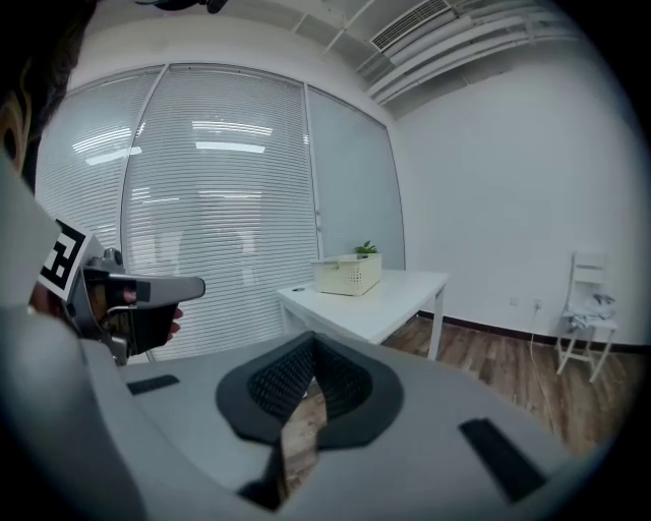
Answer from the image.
distant one of the surface at (373, 170), the surface at (336, 306): the surface at (373, 170)
range to the surface at (181, 208): 1.9 feet
distance camera to the surface at (414, 252): 4.9 feet
depth at the surface at (234, 248): 2.4 feet
the surface at (401, 239) to the surface at (336, 306) dist: 4.4 feet
camera-to-surface at (407, 238) distance: 5.1 feet
3D dist the surface at (181, 208) to the surface at (373, 170): 4.9 feet
